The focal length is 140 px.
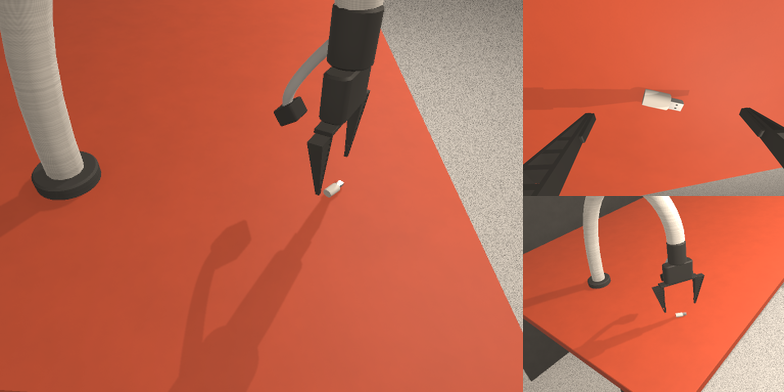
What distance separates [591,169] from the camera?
20.3 cm

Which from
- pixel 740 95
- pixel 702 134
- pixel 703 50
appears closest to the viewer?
pixel 703 50

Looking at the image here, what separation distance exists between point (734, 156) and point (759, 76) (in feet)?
0.382

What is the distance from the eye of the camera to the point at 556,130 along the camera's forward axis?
15.2cm

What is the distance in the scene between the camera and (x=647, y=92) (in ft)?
0.359

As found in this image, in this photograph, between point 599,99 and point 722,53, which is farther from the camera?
point 599,99

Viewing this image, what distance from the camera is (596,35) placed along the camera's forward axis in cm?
9.2

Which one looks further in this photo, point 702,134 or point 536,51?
point 702,134

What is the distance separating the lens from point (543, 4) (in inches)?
3.24

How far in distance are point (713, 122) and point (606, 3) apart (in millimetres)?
133

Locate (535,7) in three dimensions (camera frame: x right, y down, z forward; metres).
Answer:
(-0.071, -0.054, 0.083)

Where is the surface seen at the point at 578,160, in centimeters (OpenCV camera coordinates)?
(-10.1, 8.5, 18.8)

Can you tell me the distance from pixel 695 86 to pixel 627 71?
2.24 inches

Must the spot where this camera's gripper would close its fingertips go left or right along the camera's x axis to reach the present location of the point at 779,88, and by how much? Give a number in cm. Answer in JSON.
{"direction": "right", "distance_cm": 9.5}

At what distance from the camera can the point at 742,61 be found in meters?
0.102

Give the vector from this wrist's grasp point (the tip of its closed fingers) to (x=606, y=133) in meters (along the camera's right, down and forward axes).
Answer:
(-0.061, 0.028, 0.059)

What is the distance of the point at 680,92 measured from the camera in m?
0.119

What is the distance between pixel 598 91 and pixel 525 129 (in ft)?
0.350

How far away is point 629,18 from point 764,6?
0.080 meters

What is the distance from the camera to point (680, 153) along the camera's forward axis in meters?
0.175

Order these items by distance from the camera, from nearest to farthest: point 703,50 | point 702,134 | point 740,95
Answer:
point 703,50 < point 740,95 < point 702,134

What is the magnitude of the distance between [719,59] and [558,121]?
160mm

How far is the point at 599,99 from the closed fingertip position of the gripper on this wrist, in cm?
6.6

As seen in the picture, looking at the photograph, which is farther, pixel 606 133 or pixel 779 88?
pixel 606 133

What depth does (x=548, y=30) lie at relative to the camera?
3.57 inches

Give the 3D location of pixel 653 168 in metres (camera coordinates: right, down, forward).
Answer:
(-0.001, 0.100, 0.198)

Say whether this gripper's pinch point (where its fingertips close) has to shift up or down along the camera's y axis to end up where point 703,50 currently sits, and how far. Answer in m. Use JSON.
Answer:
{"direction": "up", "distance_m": 0.044}
